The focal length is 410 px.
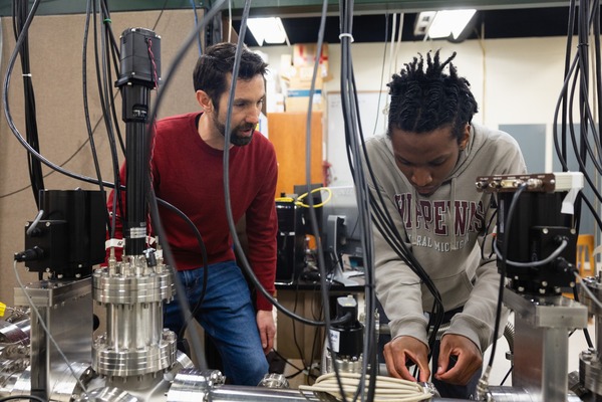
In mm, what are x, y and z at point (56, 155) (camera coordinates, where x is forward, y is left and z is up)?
(1888, 1113, 208)

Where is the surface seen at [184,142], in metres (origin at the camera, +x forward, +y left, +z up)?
(1.57, 0.44, 0.22)

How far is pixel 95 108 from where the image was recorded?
1881 mm

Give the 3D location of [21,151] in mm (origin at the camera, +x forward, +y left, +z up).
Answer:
(1936, 1306, 232)

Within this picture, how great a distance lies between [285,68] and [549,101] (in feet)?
10.2

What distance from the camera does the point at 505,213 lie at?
56 centimetres

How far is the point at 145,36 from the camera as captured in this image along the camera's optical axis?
0.63 metres

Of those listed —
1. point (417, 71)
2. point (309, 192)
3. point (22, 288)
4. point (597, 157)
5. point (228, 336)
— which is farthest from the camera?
point (228, 336)

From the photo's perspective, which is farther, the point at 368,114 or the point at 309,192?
the point at 368,114

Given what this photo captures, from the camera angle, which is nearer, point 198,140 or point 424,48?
point 198,140

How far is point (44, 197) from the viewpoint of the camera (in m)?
0.65

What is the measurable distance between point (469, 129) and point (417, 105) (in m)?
0.21

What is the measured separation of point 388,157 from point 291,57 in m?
4.01

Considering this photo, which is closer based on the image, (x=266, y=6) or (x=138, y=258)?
(x=138, y=258)

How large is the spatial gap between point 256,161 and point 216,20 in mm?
648

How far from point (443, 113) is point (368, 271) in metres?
0.66

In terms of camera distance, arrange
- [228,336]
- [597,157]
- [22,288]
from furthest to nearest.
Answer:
1. [228,336]
2. [597,157]
3. [22,288]

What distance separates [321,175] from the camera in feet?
14.3

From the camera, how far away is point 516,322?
24.2 inches

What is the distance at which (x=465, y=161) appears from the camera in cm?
115

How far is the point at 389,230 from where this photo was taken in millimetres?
701

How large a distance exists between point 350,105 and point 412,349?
0.60 m

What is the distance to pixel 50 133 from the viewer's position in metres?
1.89
